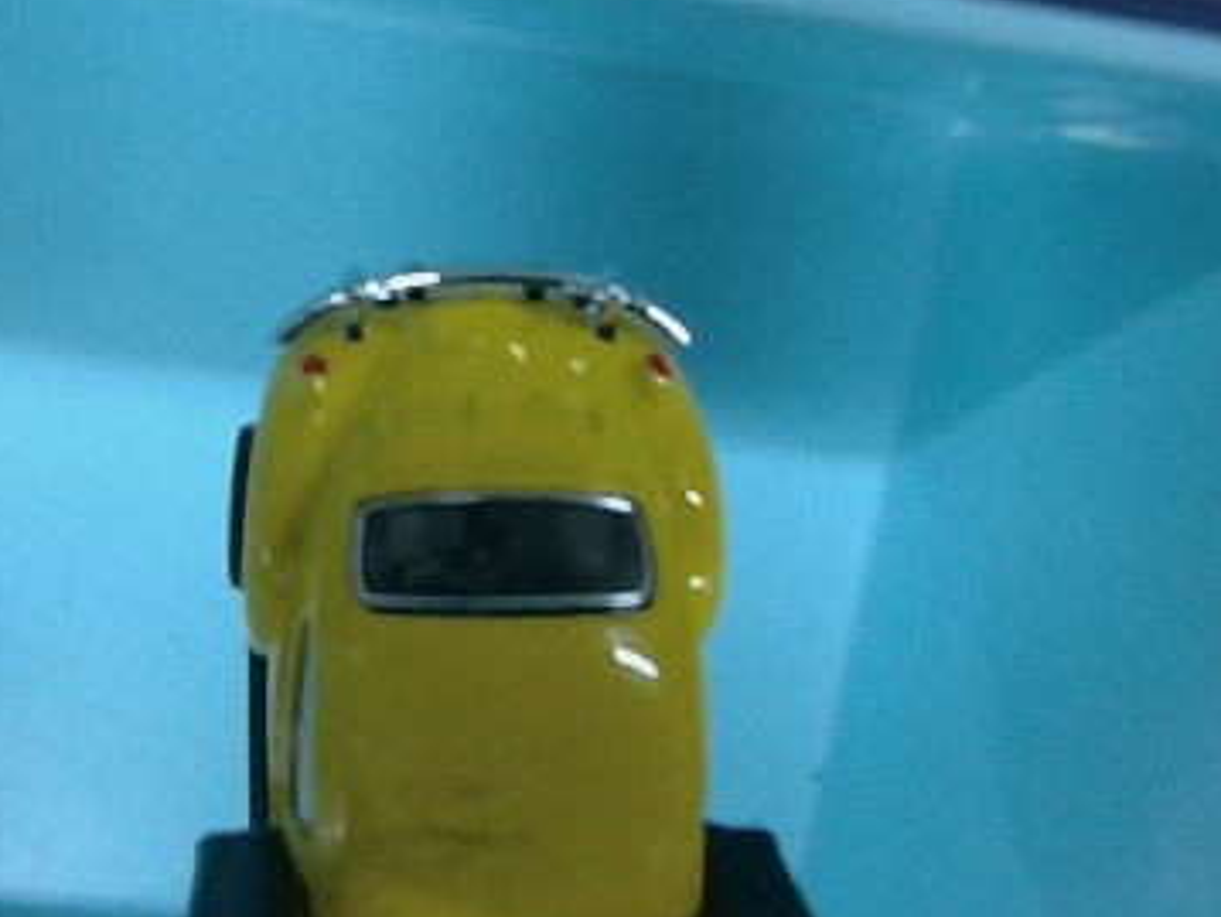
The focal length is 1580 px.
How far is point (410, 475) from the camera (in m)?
0.137
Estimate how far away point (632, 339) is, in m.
0.147
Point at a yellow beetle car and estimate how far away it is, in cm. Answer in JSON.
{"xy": [475, 526], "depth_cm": 13.5}
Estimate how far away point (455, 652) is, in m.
0.133
